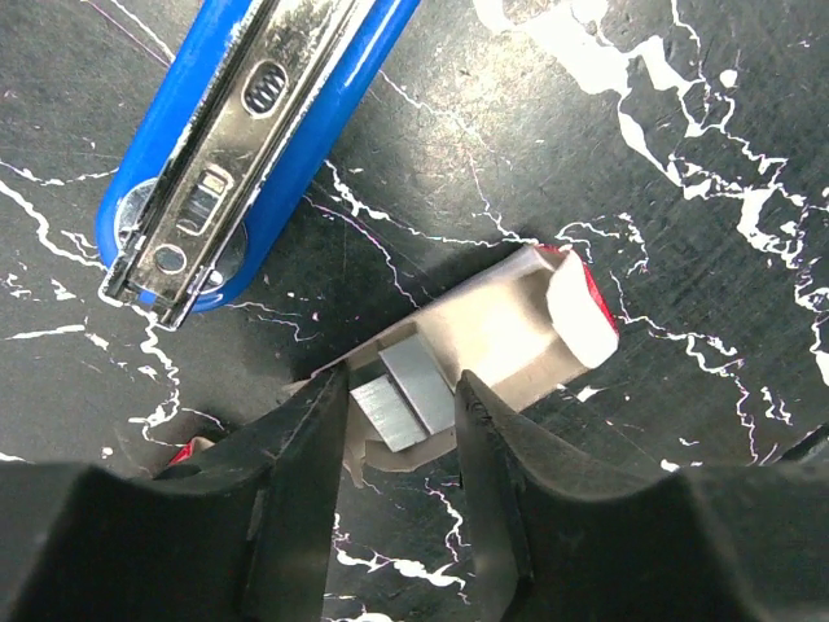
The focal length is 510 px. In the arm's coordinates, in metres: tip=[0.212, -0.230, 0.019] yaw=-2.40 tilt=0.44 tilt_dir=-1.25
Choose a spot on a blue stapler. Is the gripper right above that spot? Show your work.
Blue stapler: at (268, 77)
Spot straight below the gripper: (398, 378)
Gap right in the picture ≈ -0.027 m
Gap up in the picture ≈ 0.082 m
Picture right, in the arm's axes = (cos(yaw), sin(yaw)) = (cos(-2.40), sin(-2.40)) = (-0.737, -0.675)
Picture up, in the arm's axes = (-sin(yaw), cos(yaw)) = (0.675, -0.737)
Move = gap right × picture right + gap up × picture up = -0.027 × (-0.737, -0.675) + 0.082 × (0.675, -0.737) = (0.075, -0.042) m
Goal = tip + move = (0.212, -0.230) + (0.075, -0.042) = (0.287, -0.272) m
Length of the move = √(0.075² + (-0.042)²) = 0.086 m
Lined up (within 0.02 m)? 0.086 ≥ 0.02, so no
